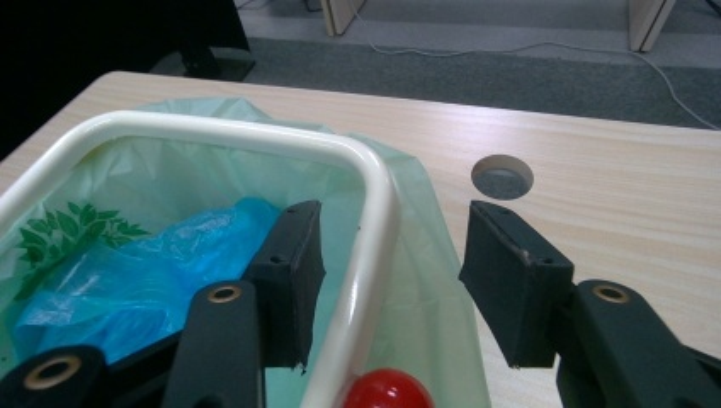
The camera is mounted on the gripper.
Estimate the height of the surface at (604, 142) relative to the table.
about 0.0 centimeters
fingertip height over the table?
about 15.8 centimeters
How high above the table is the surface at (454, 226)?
about 0.0 centimeters
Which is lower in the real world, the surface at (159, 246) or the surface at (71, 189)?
the surface at (159, 246)
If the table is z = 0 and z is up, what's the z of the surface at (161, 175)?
about 12.8 centimeters
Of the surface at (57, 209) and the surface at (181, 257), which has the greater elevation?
the surface at (57, 209)
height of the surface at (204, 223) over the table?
about 11.7 centimeters
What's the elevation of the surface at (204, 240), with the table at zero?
about 11.3 centimeters
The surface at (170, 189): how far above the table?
about 12.1 centimeters
